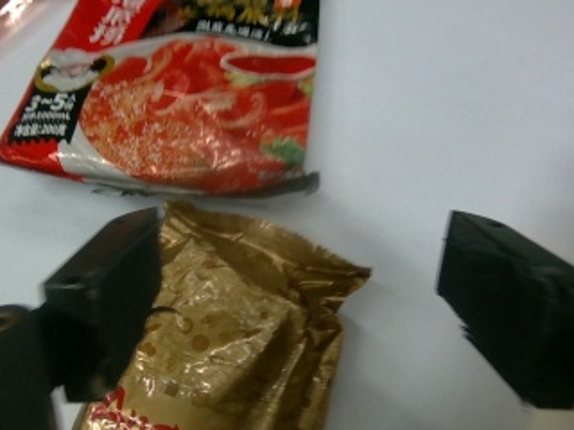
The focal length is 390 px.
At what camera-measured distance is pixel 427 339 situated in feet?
0.55

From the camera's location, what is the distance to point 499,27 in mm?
268

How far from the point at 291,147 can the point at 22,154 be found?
4.52 inches

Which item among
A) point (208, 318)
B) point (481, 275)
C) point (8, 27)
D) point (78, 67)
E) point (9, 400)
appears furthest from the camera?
point (8, 27)

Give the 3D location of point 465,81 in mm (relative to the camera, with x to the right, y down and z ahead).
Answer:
(107, -81, 242)

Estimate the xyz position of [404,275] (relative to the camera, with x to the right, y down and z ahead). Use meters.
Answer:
(0.053, 0.028, 0.182)

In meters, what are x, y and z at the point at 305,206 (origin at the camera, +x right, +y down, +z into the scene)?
(0.009, -0.004, 0.195)

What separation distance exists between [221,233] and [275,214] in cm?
3.9

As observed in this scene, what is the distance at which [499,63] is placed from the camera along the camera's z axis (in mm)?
252

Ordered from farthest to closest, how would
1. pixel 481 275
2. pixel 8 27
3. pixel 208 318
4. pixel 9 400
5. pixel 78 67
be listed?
pixel 8 27 → pixel 78 67 → pixel 208 318 → pixel 481 275 → pixel 9 400

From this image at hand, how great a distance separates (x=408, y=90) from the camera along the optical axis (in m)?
0.24

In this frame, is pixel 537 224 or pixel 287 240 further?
pixel 537 224

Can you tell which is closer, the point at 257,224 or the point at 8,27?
the point at 257,224

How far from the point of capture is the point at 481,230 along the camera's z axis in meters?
0.09

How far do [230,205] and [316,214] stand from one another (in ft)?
0.14

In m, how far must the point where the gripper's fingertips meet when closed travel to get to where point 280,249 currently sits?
0.05

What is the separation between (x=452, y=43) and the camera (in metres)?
0.26

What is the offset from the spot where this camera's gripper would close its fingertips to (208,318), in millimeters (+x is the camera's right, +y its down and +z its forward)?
(-30, 30, 31)

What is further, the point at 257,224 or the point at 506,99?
the point at 506,99

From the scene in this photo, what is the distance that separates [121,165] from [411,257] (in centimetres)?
13.7

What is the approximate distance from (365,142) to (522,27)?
0.499ft

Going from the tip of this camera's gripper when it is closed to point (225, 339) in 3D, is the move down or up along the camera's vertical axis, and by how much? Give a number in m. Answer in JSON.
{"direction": "down", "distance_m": 0.037}

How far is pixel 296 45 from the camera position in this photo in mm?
211

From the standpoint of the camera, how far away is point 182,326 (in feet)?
0.47

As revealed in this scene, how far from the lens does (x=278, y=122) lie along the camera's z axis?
0.18 m

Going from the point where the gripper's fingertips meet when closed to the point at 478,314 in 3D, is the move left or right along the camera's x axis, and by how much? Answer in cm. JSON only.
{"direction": "right", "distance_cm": 3.9}

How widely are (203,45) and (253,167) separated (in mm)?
83
